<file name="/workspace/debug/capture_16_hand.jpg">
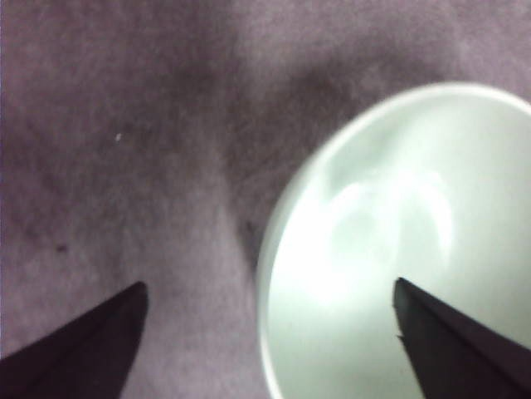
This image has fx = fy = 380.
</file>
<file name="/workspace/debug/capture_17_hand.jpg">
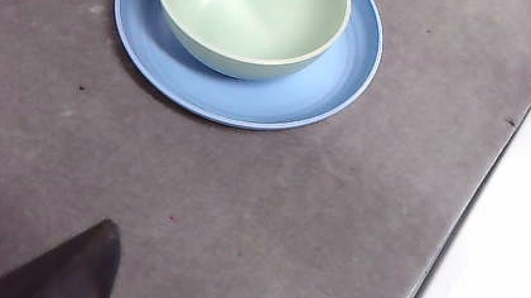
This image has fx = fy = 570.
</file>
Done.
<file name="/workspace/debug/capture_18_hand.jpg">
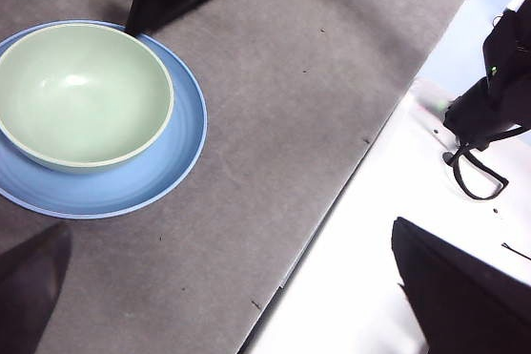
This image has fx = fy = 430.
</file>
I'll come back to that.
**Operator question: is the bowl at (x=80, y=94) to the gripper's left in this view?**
Yes

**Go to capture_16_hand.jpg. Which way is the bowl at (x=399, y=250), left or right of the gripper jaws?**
right

